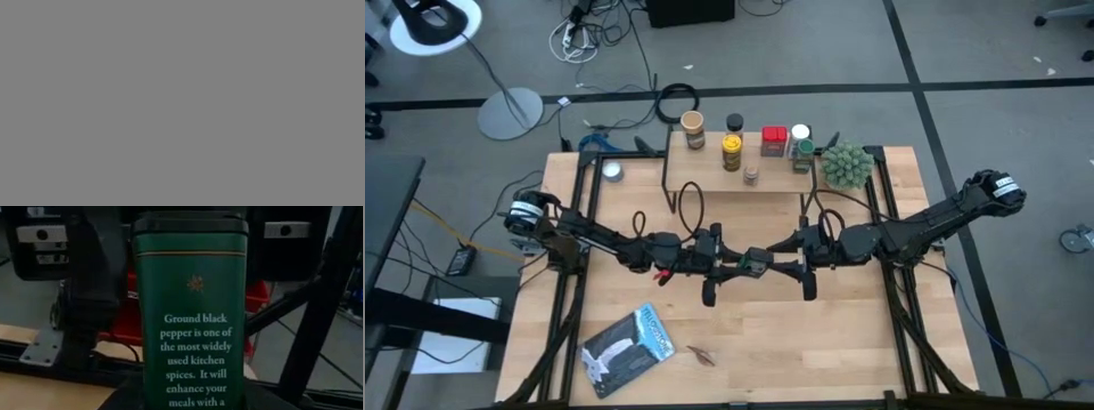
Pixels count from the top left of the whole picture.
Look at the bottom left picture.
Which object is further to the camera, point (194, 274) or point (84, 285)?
point (84, 285)

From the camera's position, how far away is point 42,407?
1.453 ft

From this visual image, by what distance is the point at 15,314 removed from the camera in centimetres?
275.9

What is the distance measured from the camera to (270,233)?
20.6 cm

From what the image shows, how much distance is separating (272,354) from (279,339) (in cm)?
48.1

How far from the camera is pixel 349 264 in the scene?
0.52 m

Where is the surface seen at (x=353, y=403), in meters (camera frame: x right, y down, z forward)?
(0.324, 0.180, 0.648)

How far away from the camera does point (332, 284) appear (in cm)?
52.7

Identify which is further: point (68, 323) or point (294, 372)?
point (294, 372)

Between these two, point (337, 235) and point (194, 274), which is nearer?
point (194, 274)

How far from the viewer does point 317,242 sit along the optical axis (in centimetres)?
20.8

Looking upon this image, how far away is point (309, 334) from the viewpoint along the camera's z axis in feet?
1.82

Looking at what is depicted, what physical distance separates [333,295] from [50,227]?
45.5 centimetres

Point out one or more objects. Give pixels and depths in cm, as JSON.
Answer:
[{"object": "green tin", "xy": [193, 333], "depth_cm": 8.5}]

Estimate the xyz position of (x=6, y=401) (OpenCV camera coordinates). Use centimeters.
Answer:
(-23.2, 12.5, 43.5)

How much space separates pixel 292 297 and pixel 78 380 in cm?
35.5

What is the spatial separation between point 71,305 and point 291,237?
345 mm

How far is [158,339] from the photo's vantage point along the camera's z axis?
0.279 feet
